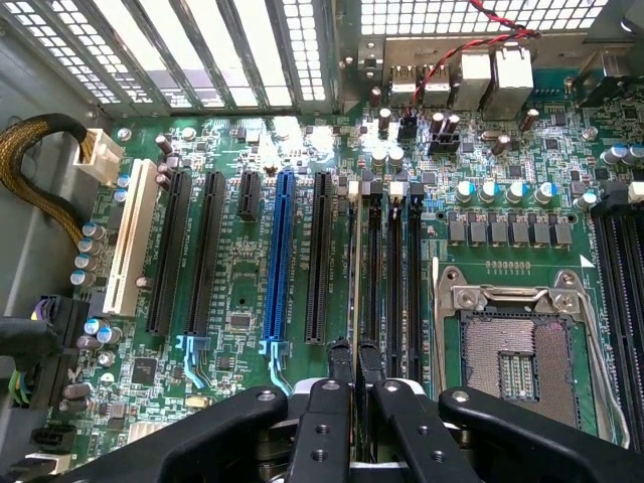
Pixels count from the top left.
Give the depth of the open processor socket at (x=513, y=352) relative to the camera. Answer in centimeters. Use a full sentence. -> The distance between the lens and the open processor socket at (x=513, y=352) is 18.3 centimeters.
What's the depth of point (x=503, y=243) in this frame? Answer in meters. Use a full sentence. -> The estimated depth of point (x=503, y=243) from the camera is 0.195 meters.
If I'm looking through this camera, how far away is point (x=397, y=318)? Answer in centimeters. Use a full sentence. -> From the viewpoint of this photo, point (x=397, y=318) is 19.2 centimeters away.
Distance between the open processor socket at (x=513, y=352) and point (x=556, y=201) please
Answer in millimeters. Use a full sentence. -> The 3D distance between the open processor socket at (x=513, y=352) and point (x=556, y=201) comes to 82 millimeters.
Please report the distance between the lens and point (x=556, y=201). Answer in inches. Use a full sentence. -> Seen from the camera, point (x=556, y=201) lies at a depth of 8.0 inches.
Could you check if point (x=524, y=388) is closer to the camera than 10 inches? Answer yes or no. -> Yes.
